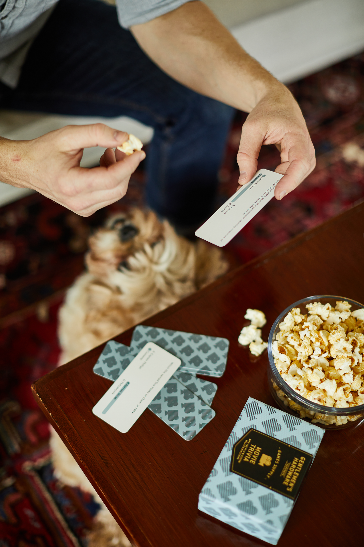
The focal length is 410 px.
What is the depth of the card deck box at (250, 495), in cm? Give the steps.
Endpoints: (284, 411), (233, 527)
True size ≈ 17.0 cm
Size in pixels = √((284 − 233)² + (527 − 411)²) = 127 px
Distance = focal length × true size / size in pixels = 410 × 17.0 / 127 = 54.9 cm
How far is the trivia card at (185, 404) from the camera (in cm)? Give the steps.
Endpoints: (160, 390), (203, 427)
True size ≈ 8.9 cm
Size in pixels = √((203 − 160)² + (427 − 390)²) = 57 px
Distance = focal length × true size / size in pixels = 410 × 8.9 / 57 = 64.0 cm
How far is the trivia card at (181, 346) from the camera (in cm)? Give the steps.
Endpoints: (130, 343), (227, 358)
True size ≈ 17.0 cm
Size in pixels = √((227 − 130)² + (358 − 343)²) = 98 px
Distance = focal length × true size / size in pixels = 410 × 17.0 / 98 = 71.1 cm
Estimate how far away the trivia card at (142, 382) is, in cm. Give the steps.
Endpoints: (165, 350), (107, 423)
True size ≈ 15.0 cm
Size in pixels = √((165 − 107)² + (423 − 350)²) = 93 px
Distance = focal length × true size / size in pixels = 410 × 15.0 / 93 = 66.1 cm
